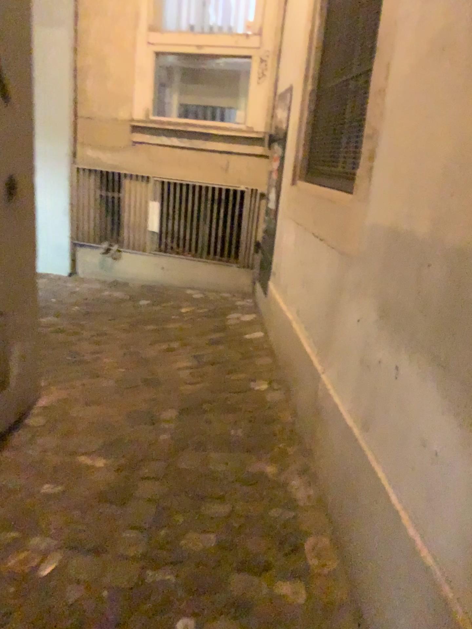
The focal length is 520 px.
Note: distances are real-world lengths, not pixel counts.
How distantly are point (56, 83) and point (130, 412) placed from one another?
9.62ft

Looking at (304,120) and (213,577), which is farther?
(304,120)

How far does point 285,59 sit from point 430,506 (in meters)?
2.91

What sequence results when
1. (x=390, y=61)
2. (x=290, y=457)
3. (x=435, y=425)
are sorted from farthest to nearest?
(x=290, y=457) → (x=390, y=61) → (x=435, y=425)

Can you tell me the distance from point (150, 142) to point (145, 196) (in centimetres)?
40

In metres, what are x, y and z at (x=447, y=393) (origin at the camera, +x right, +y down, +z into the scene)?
(0.41, 0.16, 1.00)

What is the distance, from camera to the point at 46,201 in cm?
428

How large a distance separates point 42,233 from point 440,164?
12.9ft

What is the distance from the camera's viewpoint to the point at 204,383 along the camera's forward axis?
8.18 ft

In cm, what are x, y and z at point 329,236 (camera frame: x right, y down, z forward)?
(34, -26, 184)

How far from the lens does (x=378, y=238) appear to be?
53.8 inches

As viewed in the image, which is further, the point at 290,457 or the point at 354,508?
the point at 290,457

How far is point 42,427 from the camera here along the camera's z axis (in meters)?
1.99

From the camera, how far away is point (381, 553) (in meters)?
1.18

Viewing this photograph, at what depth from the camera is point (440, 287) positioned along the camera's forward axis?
1.05m

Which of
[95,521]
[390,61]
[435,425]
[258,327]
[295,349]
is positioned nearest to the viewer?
[435,425]

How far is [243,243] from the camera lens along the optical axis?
3846mm

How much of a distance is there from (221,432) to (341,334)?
73 centimetres

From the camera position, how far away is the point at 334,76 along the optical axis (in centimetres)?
225

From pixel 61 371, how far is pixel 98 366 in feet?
0.61

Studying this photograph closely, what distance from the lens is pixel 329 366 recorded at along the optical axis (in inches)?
68.5

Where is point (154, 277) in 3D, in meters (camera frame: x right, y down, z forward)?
(-0.63, -0.24, 4.08)

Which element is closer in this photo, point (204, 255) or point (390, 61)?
point (390, 61)
